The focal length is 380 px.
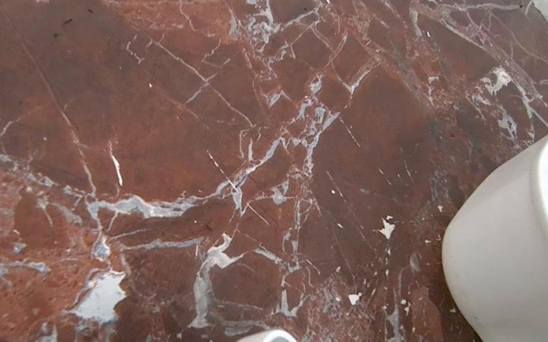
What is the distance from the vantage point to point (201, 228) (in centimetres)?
16.4

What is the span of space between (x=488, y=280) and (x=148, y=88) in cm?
18.4

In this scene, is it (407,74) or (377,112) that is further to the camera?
(407,74)

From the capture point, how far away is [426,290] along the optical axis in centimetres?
21.3

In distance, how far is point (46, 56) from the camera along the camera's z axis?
16.5cm

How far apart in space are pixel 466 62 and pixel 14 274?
36.7 cm

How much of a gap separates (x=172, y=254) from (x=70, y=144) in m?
0.06

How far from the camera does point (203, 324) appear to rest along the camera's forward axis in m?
0.14

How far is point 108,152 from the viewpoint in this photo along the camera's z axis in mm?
159

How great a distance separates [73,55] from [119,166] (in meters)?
0.06

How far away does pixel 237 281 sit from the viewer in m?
0.16

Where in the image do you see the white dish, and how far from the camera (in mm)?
(501, 260), 185 mm

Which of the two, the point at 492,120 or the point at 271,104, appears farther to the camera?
the point at 492,120

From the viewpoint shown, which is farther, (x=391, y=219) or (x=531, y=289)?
(x=391, y=219)

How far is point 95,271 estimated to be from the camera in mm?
132

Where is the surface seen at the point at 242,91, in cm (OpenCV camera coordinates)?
(-1.9, -3.9, 21.7)

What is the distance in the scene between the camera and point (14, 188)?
13.2cm

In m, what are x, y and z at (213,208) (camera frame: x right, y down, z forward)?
(-0.029, 0.017, 0.171)
